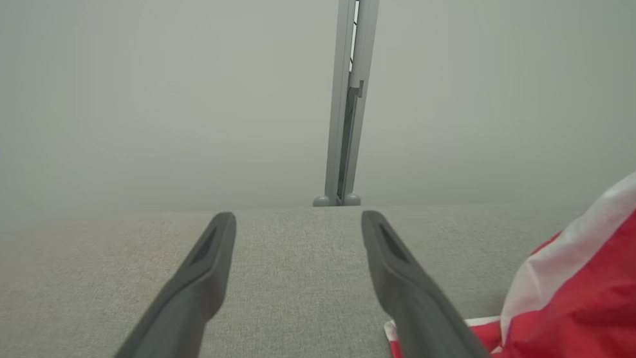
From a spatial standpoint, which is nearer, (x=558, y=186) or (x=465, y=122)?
(x=465, y=122)

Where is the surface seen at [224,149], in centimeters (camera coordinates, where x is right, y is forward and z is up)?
(-20.5, 69.2, 6.4)

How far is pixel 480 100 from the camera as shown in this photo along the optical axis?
716 millimetres

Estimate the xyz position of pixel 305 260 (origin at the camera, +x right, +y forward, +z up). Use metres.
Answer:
(-0.014, 0.334, -0.088)

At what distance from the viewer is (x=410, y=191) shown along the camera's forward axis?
2.636ft

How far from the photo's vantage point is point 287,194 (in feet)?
2.49

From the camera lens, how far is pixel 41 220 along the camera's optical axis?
702 millimetres

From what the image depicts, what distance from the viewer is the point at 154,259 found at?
0.33m

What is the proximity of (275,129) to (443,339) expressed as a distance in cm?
65.1

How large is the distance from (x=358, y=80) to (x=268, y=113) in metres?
0.20

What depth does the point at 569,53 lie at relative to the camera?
2.260ft

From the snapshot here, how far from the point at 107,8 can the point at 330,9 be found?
0.40 m

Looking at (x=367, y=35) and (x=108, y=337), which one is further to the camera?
(x=367, y=35)

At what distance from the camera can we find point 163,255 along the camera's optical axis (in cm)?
33.7

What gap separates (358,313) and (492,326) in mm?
105

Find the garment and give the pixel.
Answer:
[613, 312]

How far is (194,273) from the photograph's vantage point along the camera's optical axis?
7.6cm

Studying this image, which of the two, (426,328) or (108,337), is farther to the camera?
(108,337)
